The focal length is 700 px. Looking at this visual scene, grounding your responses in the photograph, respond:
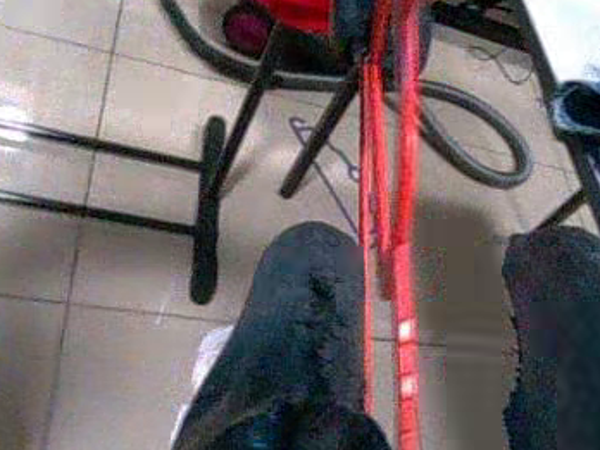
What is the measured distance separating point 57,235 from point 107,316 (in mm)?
154

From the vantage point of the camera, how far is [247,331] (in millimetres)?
74

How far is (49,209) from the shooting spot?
3.614ft

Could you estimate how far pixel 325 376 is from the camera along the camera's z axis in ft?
0.219

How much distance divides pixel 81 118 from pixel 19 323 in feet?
1.310

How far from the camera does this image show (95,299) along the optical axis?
1037mm

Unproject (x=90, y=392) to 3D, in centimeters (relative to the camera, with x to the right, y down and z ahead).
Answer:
(-27.1, 21.9, 95.9)

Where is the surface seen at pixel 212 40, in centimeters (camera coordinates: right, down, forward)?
(-17.5, -38.1, 145.6)

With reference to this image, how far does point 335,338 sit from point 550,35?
0.564m

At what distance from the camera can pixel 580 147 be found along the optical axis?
46.8 cm

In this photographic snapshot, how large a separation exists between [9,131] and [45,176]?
10.3 centimetres

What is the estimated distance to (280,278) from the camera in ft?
0.268

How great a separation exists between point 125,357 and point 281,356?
3.195ft

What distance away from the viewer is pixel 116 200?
1149 mm

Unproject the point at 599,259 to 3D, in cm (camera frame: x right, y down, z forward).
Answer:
(3.7, 0.4, 8.1)

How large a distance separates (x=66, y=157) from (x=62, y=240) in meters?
0.163

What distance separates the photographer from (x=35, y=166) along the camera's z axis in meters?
1.146

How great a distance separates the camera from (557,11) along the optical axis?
0.597 metres
